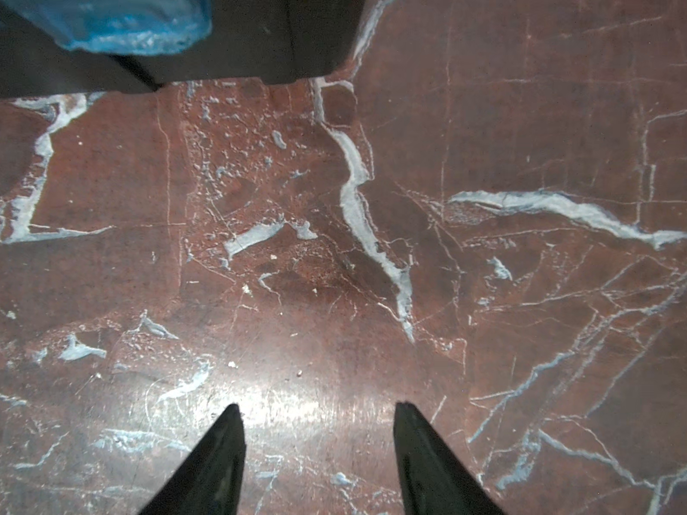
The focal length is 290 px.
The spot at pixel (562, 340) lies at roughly seventeen centimetres from the camera.
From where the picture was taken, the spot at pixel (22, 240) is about fourteen centimetres away.
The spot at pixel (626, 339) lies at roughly seventeen centimetres from the camera.
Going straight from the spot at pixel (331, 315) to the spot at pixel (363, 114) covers ten centimetres.
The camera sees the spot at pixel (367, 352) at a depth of sixteen centimetres.
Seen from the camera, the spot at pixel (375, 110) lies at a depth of fifteen centimetres.
